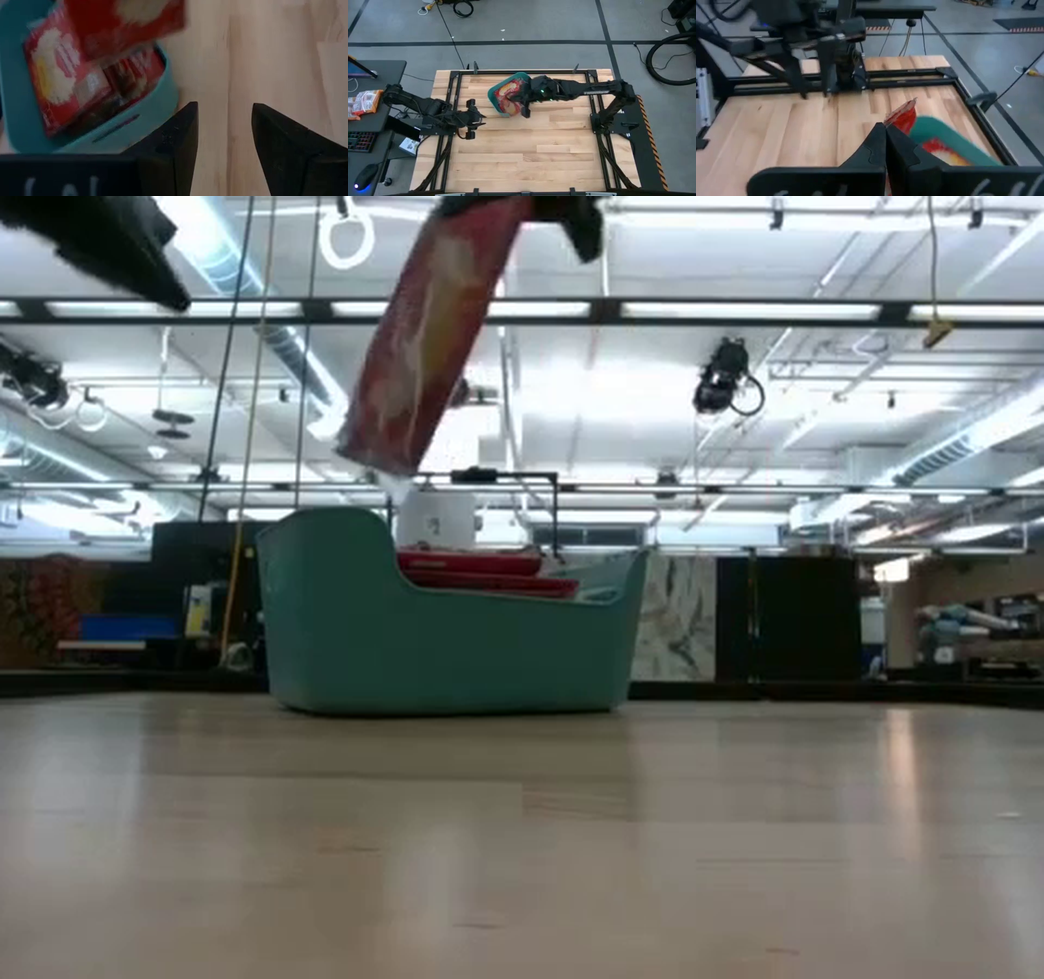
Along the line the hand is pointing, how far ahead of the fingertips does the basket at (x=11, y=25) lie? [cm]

21.3

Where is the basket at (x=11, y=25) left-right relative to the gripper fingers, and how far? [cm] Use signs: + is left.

+28.4

